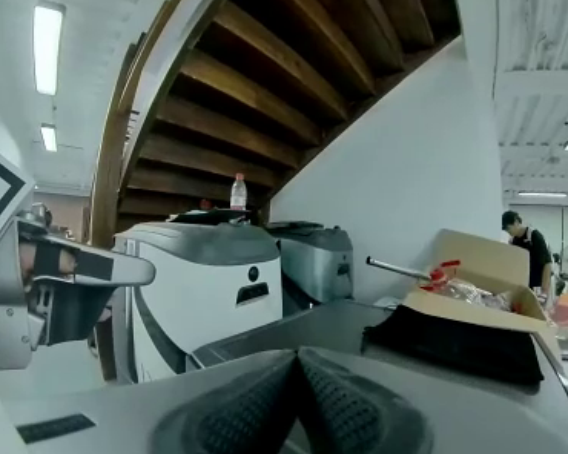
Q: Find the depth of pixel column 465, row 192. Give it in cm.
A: 119.2 centimetres
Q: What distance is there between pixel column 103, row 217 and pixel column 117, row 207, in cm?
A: 18.1 centimetres
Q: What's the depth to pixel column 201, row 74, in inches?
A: 38.9 inches
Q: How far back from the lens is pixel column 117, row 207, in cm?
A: 142.4 centimetres
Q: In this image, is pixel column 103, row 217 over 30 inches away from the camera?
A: yes
